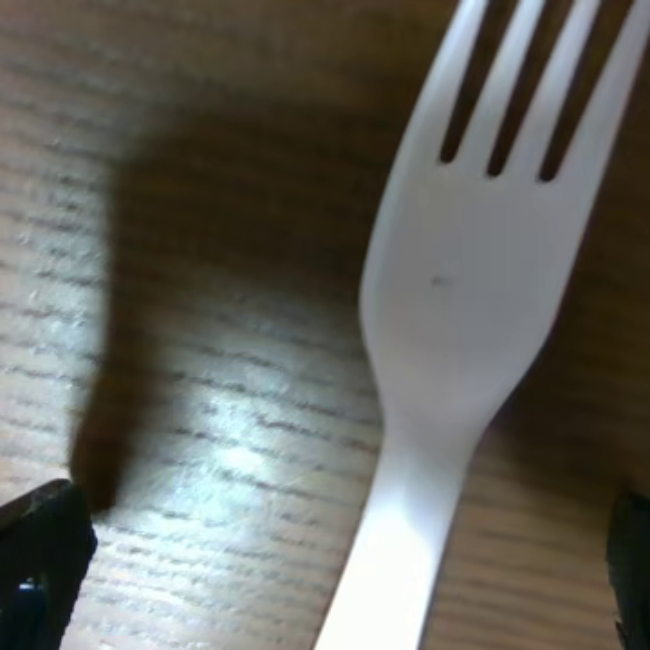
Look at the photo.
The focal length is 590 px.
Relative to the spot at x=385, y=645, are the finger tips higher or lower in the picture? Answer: higher
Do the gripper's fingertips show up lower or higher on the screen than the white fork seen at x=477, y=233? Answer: lower
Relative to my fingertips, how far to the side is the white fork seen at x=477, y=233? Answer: 0.018 m to the right
